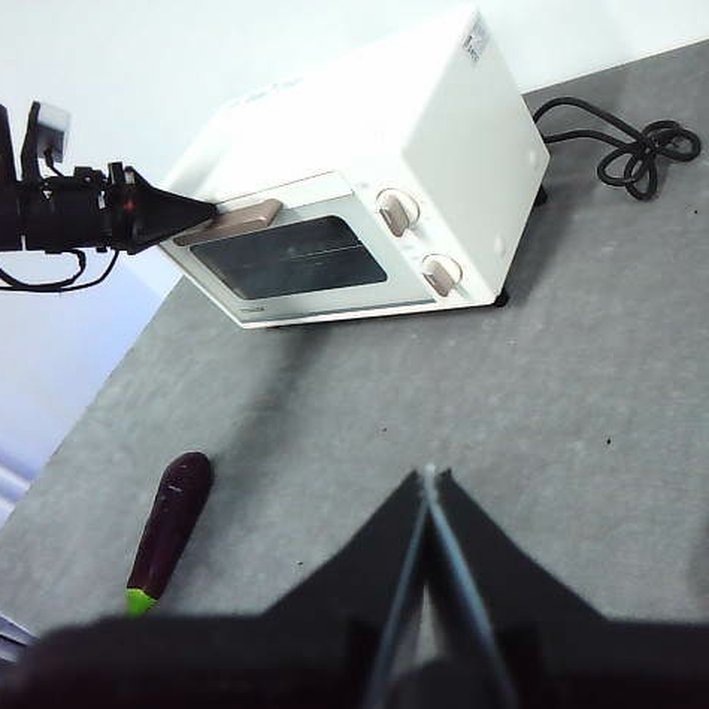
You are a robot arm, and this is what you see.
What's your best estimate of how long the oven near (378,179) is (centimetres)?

41.6 centimetres.

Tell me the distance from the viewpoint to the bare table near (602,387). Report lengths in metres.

0.525 metres.

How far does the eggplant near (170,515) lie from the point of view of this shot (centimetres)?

65.3 centimetres.

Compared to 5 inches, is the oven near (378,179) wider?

Yes.

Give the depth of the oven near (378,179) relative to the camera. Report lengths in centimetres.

52.7 centimetres.

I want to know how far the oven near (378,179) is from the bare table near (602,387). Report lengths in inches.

9.4 inches.

